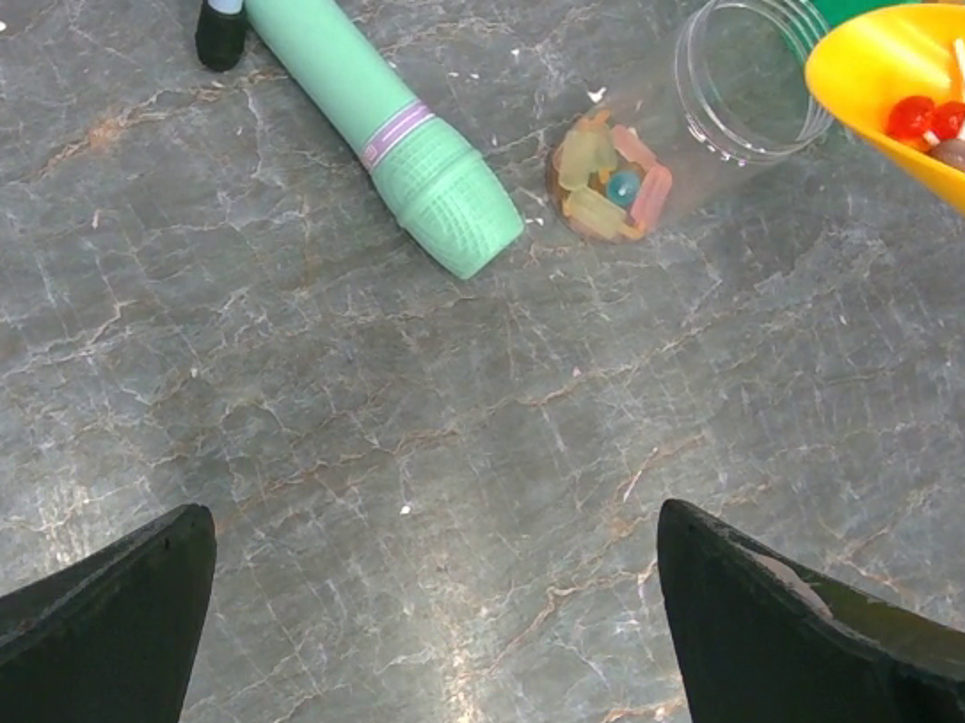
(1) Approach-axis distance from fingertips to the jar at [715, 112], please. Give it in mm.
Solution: 171 mm.
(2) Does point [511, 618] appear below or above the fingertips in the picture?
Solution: Below.
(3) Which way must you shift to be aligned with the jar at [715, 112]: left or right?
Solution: Right.
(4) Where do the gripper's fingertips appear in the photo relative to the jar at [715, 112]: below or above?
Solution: Below.
